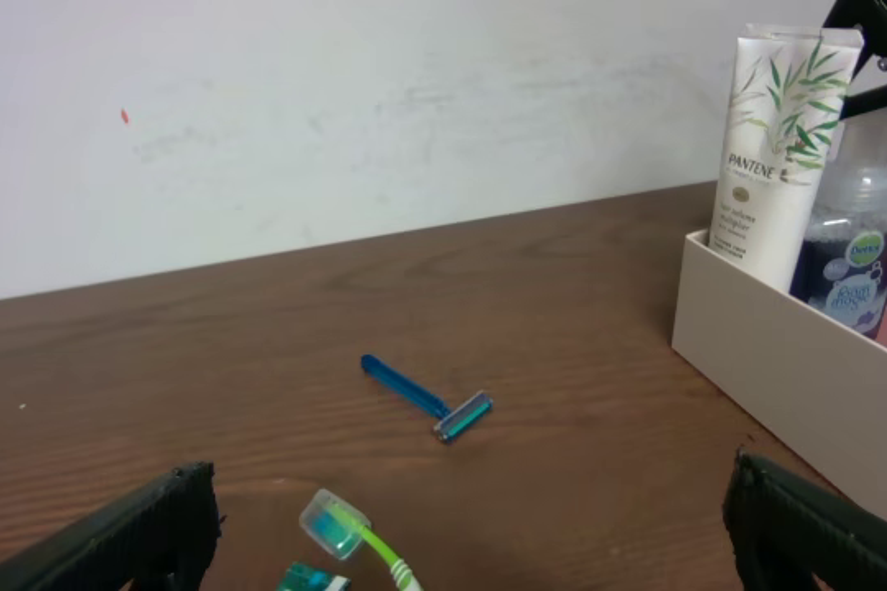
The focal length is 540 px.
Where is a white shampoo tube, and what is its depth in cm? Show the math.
Pixel: (794, 64)
Endpoints: (726, 132), (823, 162)
Apparent size = sqrt((823 - 726)^2 + (162 - 132)^2) = 102 px
True size: about 5.3 cm
Distance = focal length * true size / apparent size = 540 * 5.3 / 102 = 28.1 cm
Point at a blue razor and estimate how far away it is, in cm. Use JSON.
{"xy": [459, 419], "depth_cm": 33.7}
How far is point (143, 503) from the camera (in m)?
0.075
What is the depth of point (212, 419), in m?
0.374
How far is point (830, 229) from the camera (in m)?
0.316
